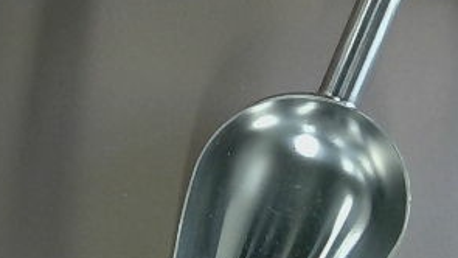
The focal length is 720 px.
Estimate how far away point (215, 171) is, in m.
0.32
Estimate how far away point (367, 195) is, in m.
0.33
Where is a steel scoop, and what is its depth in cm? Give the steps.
Position in the image: (297, 199)
Edges: (254, 105), (407, 185)
Size in the image = sqrt((407 - 254)^2 + (185 - 105)^2) = 173 px
Physical size ≈ 7.6 cm
Depth = focal length * physical size / size in the image = 720 * 7.6 / 173 = 31.6 cm
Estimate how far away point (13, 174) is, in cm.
34.5
